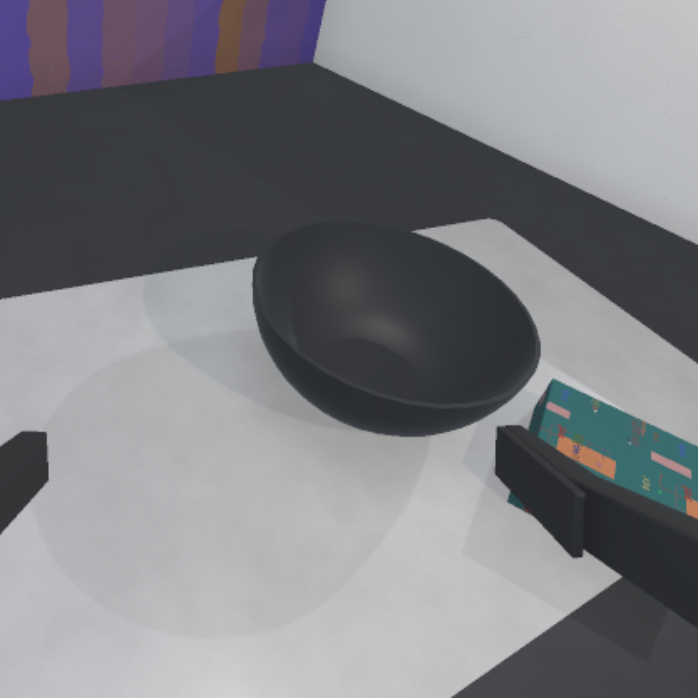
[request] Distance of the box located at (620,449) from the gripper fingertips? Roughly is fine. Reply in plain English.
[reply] The fingertips are 34 centimetres from the box located at (620,449).
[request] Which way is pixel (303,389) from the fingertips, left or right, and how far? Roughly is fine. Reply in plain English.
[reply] 2 centimetres to the right, roughly.
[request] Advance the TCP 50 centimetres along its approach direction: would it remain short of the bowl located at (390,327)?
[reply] no
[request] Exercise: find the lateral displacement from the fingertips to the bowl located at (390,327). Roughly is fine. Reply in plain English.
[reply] My estimate is 10 centimetres to the right.
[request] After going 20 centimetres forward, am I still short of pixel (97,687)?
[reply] no
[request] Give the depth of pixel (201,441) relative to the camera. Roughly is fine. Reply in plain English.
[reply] Approximately 38 centimetres.
